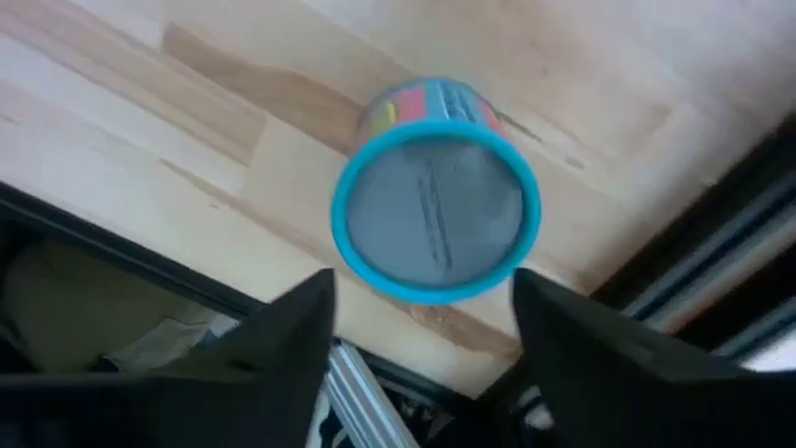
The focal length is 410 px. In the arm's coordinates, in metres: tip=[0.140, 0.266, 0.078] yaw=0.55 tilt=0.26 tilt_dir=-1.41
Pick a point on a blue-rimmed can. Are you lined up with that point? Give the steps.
Blue-rimmed can: pixel (435, 191)
Going straight down, the gripper lands at: (436, 222)
Gap right in the picture ≈ -0.001 m
Gap up in the picture ≈ 0.011 m
Picture right, in the arm's axes = (cos(yaw), sin(yaw)) = (cos(0.55), sin(0.55)) = (0.853, 0.523)
Picture up, in the arm's axes = (-sin(yaw), cos(yaw)) = (-0.523, 0.853)
Move = gap right × picture right + gap up × picture up = -0.001 × (0.853, 0.523) + 0.011 × (-0.523, 0.853) = (-0.007, 0.009) m
Goal = tip + move = (0.140, 0.266) + (-0.007, 0.009) = (0.133, 0.275) m
Length of the move = √((-0.007)² + 0.009²) = 0.011 m
Lined up (within 0.02 m)? 0.011 < 0.02, so yes
